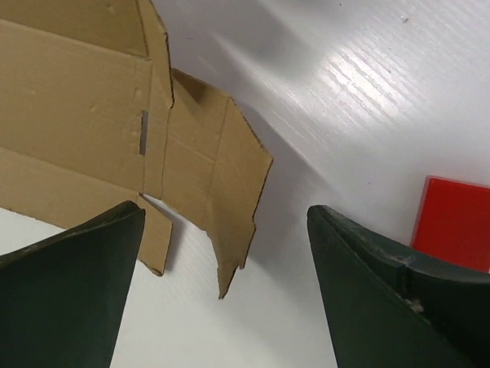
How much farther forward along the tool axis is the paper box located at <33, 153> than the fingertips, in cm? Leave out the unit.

8

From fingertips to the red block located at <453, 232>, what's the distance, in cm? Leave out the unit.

10

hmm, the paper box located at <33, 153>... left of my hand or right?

left

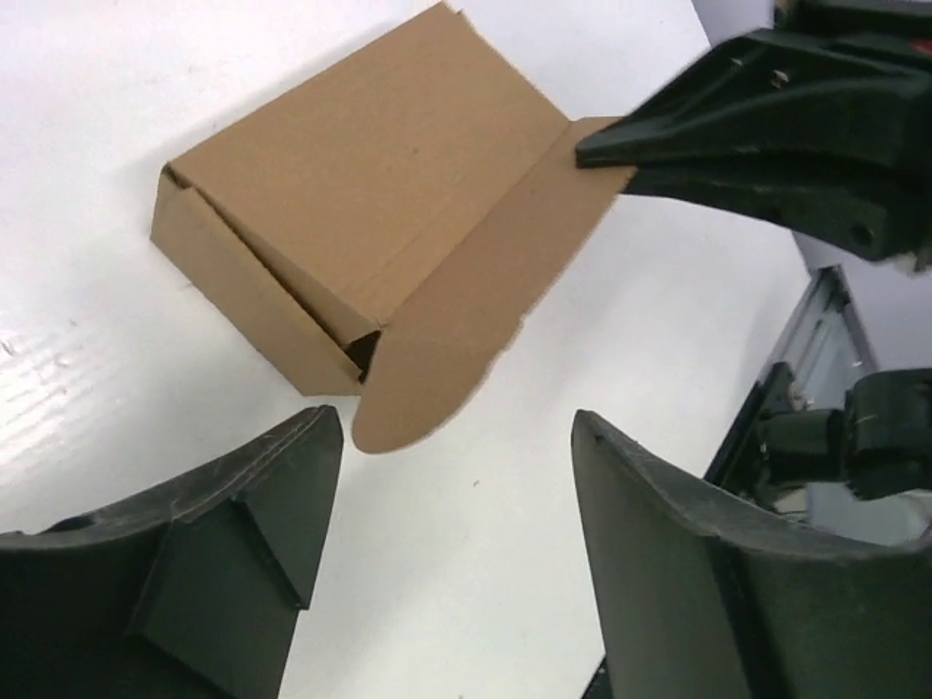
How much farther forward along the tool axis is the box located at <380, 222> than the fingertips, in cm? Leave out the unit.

9

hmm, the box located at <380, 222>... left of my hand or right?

left

